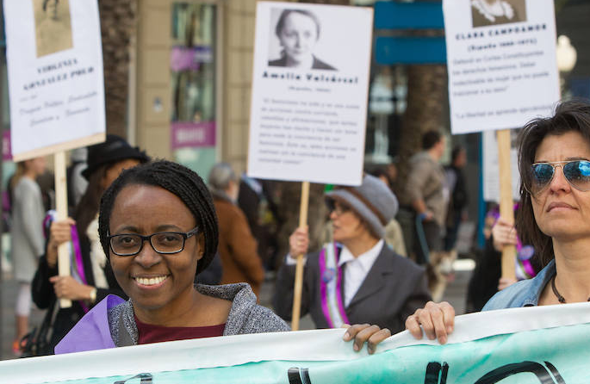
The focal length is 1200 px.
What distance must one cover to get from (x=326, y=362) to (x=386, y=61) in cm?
911

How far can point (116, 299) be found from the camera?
3.40 metres

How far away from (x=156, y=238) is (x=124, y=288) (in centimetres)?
16

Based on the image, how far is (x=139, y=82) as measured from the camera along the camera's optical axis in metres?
17.8

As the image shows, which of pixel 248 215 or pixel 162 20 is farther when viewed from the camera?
pixel 162 20

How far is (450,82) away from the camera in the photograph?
582cm

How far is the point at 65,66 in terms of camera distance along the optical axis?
566 centimetres

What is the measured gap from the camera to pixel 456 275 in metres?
16.1

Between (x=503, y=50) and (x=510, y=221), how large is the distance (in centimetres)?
91

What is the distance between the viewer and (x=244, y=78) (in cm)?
1957

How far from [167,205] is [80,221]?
2.83 meters

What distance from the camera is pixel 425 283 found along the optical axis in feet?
19.8

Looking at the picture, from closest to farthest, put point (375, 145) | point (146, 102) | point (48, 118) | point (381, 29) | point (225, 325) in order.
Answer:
point (225, 325) < point (48, 118) < point (381, 29) < point (146, 102) < point (375, 145)

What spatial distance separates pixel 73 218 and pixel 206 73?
1278 cm

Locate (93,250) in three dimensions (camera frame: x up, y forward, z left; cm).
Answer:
(-28, 581, 97)

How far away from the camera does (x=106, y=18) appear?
11.2 m

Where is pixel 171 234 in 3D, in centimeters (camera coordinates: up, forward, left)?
(-11, 317, 32)

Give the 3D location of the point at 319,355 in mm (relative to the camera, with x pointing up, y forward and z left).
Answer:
(-429, 3162, -66)

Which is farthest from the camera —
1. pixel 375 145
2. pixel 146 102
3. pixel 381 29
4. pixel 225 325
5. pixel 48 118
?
pixel 375 145

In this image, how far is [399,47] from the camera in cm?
1178

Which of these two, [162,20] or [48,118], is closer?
[48,118]

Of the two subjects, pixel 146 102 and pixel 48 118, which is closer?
pixel 48 118

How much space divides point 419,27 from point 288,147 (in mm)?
5772
